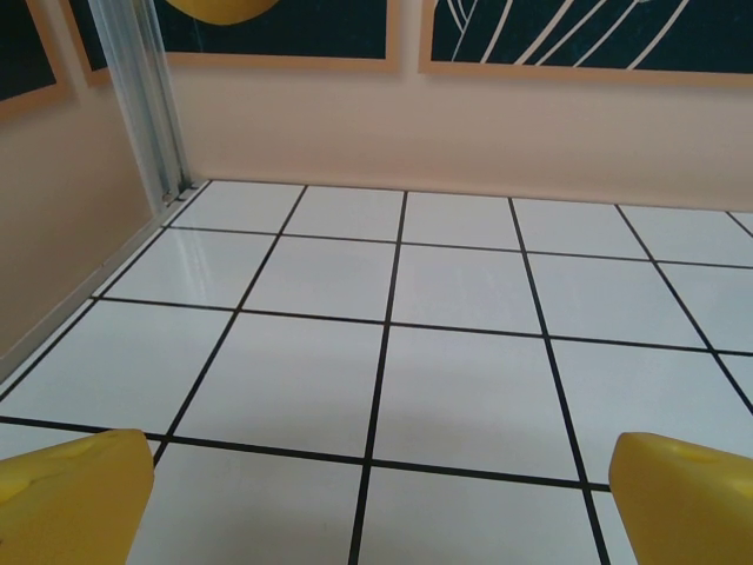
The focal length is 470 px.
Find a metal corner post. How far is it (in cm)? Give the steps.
Pixel: (147, 100)
Endpoints: (120, 108), (171, 93)
Apparent span = √((171 − 120)² + (108 − 93)²) = 53 px
Physical span ≈ 5.2 cm
Depth = focal length × physical span ÷ apparent span = 470 × 5.2 ÷ 53 = 46.1 cm
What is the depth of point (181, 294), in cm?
32.0
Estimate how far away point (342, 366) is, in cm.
26.8
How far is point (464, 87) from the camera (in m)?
0.434
